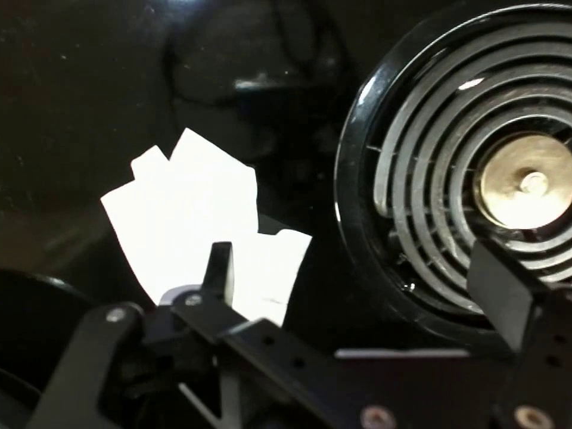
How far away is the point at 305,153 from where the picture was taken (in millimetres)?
283

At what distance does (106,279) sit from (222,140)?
12.5cm

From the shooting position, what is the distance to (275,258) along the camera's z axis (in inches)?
11.72

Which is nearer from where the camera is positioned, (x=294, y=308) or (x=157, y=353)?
(x=157, y=353)

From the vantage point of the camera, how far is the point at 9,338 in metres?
0.305

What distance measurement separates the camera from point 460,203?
279mm

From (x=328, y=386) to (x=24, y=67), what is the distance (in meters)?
0.281

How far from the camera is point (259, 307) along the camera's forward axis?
1.001 feet

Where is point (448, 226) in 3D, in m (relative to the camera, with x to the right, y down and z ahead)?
(0.104, 0.008, 0.283)

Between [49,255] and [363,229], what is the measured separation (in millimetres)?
212

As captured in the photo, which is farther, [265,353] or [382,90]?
[382,90]

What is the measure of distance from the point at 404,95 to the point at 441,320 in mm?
154

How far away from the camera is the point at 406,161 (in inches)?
10.73

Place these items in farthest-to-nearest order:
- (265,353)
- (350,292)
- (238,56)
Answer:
1. (350,292)
2. (238,56)
3. (265,353)

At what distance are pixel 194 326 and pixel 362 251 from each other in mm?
204

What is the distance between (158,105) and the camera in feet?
0.897

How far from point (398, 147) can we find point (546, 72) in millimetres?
95

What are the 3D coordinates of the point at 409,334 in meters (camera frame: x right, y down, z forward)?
(0.087, 0.085, 0.312)

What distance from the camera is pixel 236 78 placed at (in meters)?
0.271

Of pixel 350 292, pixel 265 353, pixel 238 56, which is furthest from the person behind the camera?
pixel 350 292

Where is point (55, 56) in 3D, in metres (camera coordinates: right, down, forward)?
(-0.142, -0.097, 0.265)

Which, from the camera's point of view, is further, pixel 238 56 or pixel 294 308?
pixel 294 308

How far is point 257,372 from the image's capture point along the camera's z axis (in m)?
0.084
